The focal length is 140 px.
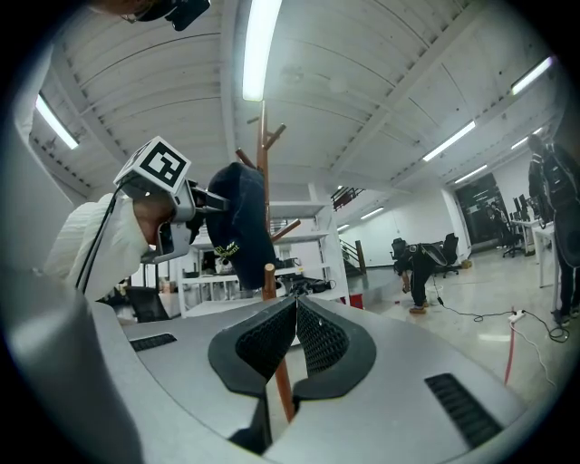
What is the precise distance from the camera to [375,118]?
1.404 metres

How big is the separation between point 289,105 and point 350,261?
18.246ft

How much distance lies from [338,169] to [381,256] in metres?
4.055

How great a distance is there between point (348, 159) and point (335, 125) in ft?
2.231

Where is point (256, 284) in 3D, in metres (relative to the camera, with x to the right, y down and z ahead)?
(-0.077, 0.102, 0.256)

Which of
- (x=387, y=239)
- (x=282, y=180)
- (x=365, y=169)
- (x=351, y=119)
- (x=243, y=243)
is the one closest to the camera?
(x=243, y=243)

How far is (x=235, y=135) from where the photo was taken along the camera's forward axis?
63.09 inches

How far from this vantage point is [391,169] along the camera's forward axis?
2.755 m

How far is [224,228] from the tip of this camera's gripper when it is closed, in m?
0.193

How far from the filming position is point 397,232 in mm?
4098

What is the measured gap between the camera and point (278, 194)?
117.91 inches

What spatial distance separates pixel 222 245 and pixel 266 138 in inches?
14.34

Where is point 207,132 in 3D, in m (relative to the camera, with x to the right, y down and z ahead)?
(-1.199, -1.371, 1.429)

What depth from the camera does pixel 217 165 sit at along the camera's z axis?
2.080m

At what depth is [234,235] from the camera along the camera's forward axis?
23.5 centimetres

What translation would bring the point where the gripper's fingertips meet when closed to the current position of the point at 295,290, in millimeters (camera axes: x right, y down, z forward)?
(11, 780, 1773)

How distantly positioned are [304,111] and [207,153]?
5.176 ft

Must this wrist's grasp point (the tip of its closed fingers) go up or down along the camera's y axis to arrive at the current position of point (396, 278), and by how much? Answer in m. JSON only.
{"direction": "down", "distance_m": 1.270}

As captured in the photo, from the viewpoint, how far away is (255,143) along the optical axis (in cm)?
183.4

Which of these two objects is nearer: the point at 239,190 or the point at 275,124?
the point at 239,190

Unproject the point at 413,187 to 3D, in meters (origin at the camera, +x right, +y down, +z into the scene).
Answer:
(3.669, -1.422, 3.343)

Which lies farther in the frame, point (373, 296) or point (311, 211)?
point (373, 296)

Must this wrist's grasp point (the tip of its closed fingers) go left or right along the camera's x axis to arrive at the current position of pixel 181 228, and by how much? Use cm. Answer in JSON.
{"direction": "left", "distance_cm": 16.0}

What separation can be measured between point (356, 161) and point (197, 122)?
9.261ft

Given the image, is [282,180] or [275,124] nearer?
[275,124]

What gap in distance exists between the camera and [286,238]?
5.737 feet

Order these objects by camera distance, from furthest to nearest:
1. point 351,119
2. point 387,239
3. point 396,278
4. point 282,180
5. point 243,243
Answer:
point 387,239 → point 396,278 → point 282,180 → point 351,119 → point 243,243
